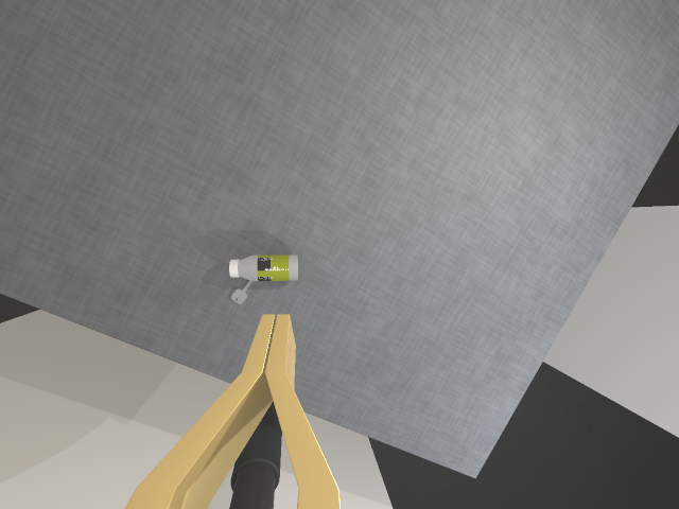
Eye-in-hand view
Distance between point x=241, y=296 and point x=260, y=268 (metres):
0.08
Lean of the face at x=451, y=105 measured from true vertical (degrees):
90
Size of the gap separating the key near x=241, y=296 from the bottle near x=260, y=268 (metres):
0.01
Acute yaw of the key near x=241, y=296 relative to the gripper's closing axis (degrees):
51
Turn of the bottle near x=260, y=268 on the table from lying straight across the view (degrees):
1
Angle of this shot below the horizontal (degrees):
78
